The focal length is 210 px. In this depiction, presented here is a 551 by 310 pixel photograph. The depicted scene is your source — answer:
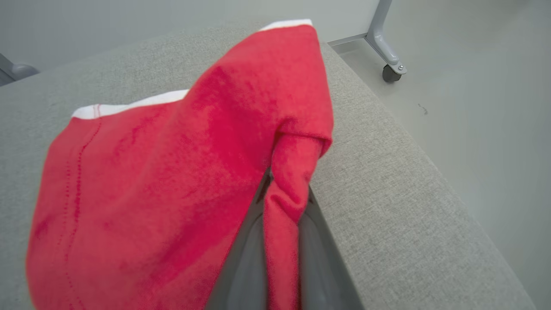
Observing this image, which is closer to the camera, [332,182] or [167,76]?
[332,182]

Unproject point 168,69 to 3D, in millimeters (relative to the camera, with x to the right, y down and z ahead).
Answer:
(-120, -95, 233)

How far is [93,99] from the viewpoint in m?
0.208

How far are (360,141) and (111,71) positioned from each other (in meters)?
0.276

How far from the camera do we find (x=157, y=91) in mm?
216

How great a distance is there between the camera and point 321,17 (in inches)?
24.34

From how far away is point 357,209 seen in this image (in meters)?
0.173

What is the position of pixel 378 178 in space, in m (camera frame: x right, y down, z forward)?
(0.088, 0.020, 0.184)

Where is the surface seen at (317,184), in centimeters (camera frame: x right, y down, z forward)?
(3.6, 2.5, 18.2)

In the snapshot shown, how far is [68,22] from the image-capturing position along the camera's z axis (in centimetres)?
38.8

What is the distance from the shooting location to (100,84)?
0.219m

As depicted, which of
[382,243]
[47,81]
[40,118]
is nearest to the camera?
[382,243]

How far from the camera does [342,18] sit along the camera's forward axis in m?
0.651

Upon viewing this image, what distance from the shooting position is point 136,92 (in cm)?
21.4

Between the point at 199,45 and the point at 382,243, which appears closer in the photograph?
the point at 382,243

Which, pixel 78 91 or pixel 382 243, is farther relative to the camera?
pixel 78 91

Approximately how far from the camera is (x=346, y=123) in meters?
0.206

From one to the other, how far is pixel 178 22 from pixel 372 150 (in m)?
0.519

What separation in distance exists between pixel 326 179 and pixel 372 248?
62 mm

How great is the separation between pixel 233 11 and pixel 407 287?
1.977 ft

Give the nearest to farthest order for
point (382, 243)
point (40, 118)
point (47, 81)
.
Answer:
point (382, 243)
point (40, 118)
point (47, 81)

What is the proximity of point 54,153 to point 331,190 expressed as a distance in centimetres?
23.7
